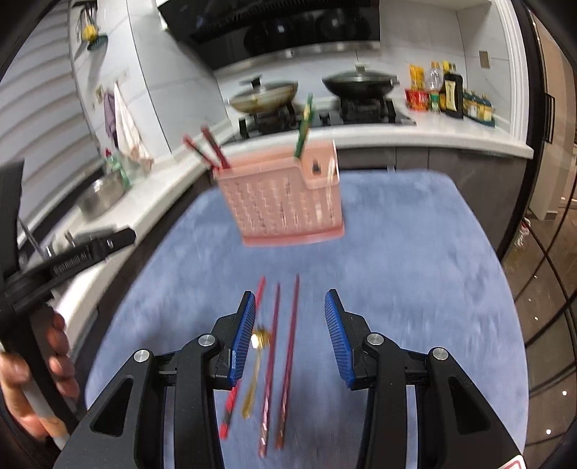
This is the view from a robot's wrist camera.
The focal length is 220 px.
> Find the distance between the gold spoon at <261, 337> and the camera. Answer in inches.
10.1 inches
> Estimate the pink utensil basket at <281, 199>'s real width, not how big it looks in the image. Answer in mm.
177 millimeters
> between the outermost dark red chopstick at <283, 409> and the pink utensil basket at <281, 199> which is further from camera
the pink utensil basket
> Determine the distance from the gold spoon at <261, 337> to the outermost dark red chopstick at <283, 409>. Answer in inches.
3.7 inches
